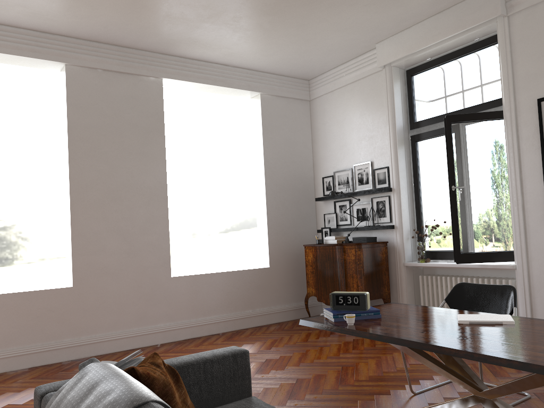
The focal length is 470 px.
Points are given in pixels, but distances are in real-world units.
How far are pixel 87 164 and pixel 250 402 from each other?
166 inches

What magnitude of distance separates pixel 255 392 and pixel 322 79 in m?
5.34

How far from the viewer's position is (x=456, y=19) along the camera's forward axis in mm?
5590

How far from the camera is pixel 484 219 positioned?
5.47m

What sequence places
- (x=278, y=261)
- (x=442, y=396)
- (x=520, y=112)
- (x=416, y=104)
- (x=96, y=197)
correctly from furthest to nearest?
(x=278, y=261)
(x=416, y=104)
(x=96, y=197)
(x=520, y=112)
(x=442, y=396)

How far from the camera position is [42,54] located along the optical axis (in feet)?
18.8

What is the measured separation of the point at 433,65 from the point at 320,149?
2262mm

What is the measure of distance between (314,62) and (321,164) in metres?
1.63

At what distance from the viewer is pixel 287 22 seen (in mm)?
5834

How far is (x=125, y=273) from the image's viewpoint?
6144 millimetres

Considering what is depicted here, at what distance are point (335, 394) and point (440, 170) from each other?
3590 millimetres

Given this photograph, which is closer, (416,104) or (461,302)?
(461,302)

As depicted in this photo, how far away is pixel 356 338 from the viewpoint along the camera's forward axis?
602cm

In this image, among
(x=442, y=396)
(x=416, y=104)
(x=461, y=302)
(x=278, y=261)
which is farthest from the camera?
(x=278, y=261)

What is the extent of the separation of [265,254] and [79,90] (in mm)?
3561

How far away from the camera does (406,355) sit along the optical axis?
509 cm

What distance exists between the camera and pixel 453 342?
2502mm

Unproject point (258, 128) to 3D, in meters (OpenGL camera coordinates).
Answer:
(-0.22, 1.38, -7.61)

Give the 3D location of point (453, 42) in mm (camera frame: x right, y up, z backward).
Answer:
(2272, 2142, -5882)

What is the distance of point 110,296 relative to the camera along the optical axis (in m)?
6.02

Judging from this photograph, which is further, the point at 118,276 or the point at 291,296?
the point at 291,296

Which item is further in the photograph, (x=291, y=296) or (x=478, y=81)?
(x=291, y=296)

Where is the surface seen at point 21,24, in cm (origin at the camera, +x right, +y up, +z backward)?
(-293, 222, -552)
